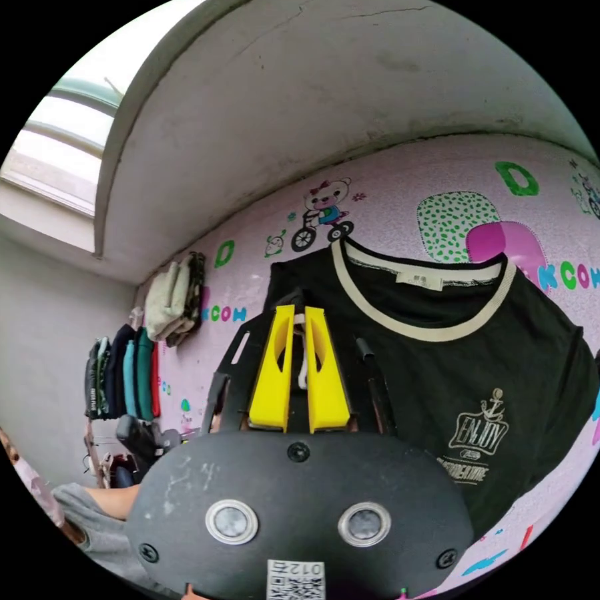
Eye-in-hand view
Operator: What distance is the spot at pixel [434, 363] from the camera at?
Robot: 20.1 centimetres
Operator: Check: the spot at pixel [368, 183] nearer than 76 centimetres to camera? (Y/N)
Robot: Y
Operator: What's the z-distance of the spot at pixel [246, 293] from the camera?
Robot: 44.8 centimetres
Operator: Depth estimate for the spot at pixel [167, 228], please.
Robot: 67.9 centimetres
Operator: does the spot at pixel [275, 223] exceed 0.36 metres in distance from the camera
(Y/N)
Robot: Y
